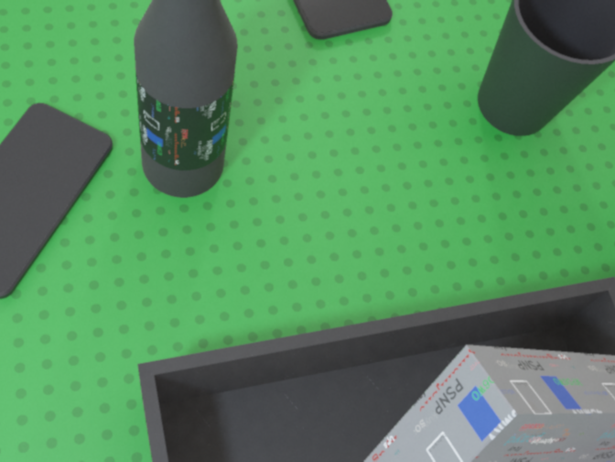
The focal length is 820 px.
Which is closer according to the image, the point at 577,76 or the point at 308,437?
the point at 308,437

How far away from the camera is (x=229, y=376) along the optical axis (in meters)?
0.492

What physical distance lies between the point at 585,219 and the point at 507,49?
0.146 meters

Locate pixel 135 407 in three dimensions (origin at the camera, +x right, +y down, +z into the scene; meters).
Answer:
(-0.109, 0.112, 0.516)

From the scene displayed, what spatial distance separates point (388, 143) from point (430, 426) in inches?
11.23

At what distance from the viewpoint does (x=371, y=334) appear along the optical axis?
0.481 metres

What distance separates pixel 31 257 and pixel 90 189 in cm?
6.6

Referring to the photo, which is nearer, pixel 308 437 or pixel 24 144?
pixel 308 437

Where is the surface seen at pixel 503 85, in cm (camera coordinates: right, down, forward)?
(14.4, -10.6, 60.5)

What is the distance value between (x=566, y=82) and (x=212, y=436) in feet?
1.103

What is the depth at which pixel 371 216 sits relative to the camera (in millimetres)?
599

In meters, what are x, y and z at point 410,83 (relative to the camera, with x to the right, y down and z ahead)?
(0.082, -0.117, 0.656)

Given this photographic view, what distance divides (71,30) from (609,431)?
1.546 ft

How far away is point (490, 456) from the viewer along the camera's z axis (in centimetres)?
38.0

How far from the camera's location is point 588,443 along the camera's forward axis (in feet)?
1.406

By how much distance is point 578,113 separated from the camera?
2.193 ft

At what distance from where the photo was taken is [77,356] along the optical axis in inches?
20.62

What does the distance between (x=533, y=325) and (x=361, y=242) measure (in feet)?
0.429

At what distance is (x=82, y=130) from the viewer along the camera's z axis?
585 mm

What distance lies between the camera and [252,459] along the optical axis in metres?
0.510
